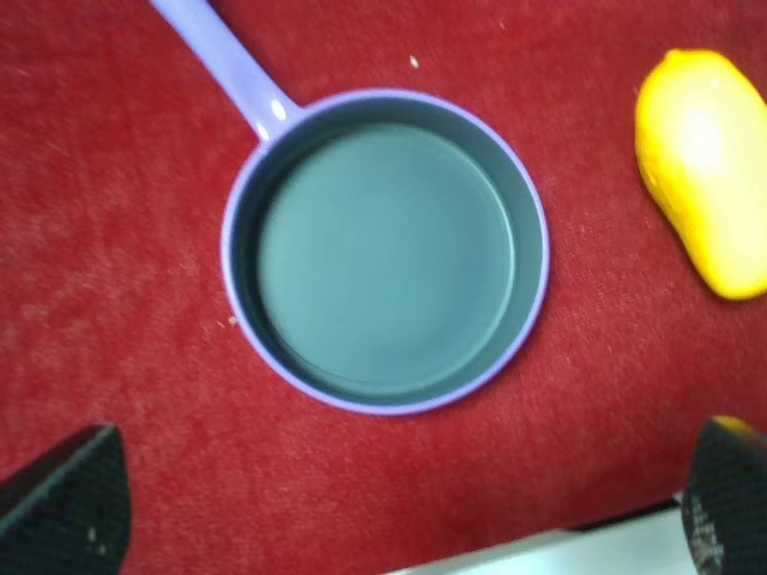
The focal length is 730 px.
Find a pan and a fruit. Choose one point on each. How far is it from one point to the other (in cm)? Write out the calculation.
Pan: pixel (386, 250), depth ≈ 35.8 cm
Fruit: pixel (707, 168), depth ≈ 33.2 cm
Gap in the image plane ≈ 14.9 cm
Depth gap = 35.8 - 33.2 = 2.6 cm
Distance = sqrt(gap in the image plane^2 + depth gap^2) = sqrt(14.9^2 + 2.6^2) = 15.1 cm
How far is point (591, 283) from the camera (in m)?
0.373
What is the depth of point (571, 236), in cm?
37.3
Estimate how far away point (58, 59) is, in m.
0.346
